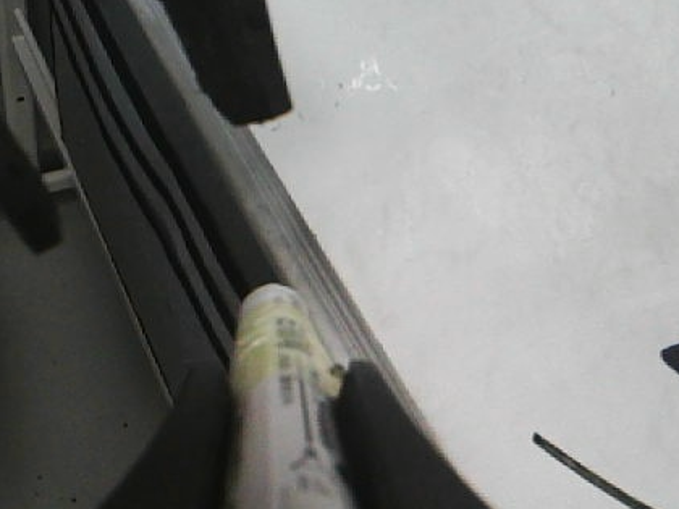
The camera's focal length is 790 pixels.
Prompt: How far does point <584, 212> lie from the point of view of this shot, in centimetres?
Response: about 25.9 centimetres

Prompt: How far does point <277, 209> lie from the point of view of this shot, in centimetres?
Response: about 31.1 centimetres

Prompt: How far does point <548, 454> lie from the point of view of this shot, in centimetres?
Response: about 25.4 centimetres

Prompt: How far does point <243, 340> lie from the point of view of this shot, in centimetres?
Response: about 12.0 centimetres

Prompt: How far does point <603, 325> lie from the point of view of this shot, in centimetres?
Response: about 25.2 centimetres

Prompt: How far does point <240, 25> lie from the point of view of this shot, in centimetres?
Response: about 11.1 centimetres

